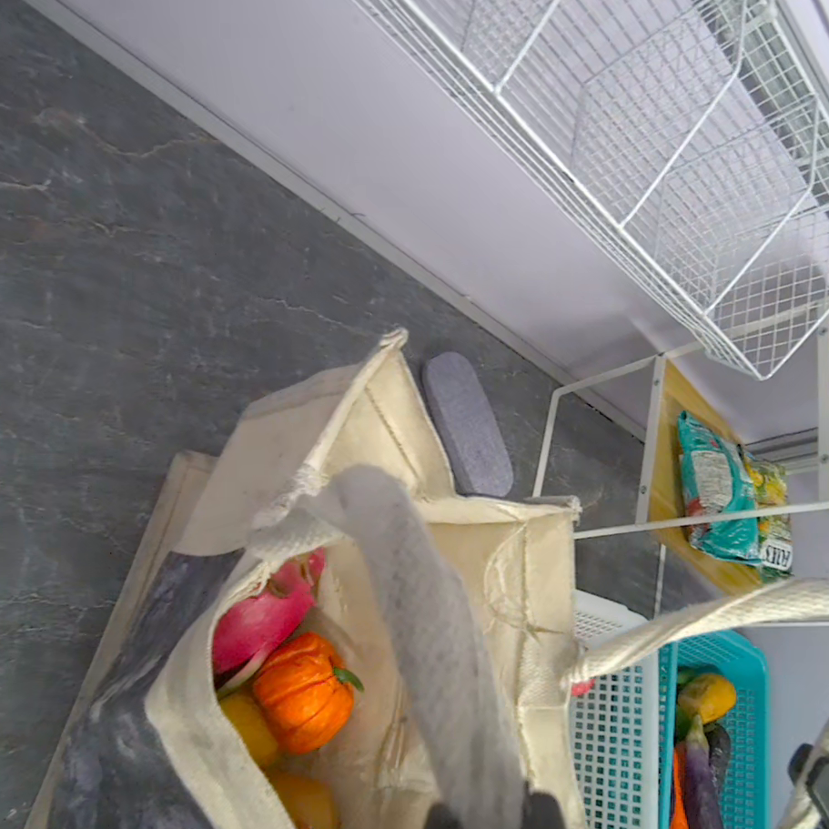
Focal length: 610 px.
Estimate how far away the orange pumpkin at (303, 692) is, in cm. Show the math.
True size ≈ 7.0 cm
Edges: (272, 652), (335, 734)
Size in the image = √((335 − 272)² + (734 − 652)²) = 103 px
Depth = focal length × true size / size in the image = 610 × 7.0 / 103 = 41.5 cm
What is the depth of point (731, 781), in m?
0.851
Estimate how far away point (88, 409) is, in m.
0.443
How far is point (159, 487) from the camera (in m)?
0.466
